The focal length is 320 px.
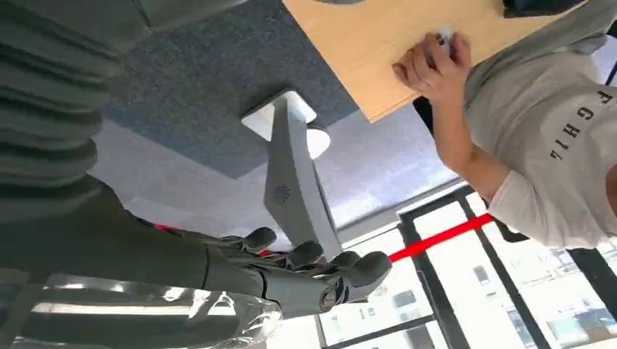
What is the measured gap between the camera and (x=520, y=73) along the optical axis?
2.659 feet

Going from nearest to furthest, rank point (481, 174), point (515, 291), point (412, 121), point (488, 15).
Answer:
point (488, 15)
point (481, 174)
point (412, 121)
point (515, 291)

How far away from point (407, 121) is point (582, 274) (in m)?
1.96

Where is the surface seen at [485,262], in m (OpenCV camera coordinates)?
(1.630, 0.788, 2.884)

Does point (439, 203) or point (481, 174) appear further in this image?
point (439, 203)

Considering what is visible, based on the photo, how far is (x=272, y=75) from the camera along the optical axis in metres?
1.46

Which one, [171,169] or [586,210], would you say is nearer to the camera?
[586,210]

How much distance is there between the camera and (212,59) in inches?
51.47

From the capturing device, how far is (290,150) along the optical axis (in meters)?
1.43

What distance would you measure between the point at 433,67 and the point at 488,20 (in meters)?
0.12

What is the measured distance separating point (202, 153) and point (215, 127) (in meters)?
0.24

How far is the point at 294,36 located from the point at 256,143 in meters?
0.73

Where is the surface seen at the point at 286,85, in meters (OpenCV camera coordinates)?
(-0.110, -0.443, 1.523)

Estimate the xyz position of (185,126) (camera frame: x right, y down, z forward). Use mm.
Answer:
(-630, -259, 1599)

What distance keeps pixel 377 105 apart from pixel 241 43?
0.85 m

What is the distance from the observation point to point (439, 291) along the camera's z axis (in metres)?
2.97

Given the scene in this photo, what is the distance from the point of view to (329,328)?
137.30 inches

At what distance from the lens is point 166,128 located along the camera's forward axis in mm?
1579

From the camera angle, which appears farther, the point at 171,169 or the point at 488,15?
the point at 171,169

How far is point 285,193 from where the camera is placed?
1371 millimetres

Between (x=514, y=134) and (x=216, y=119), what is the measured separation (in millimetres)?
1304

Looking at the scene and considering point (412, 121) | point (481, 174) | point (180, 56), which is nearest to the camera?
point (481, 174)

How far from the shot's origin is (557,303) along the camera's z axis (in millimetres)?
2505
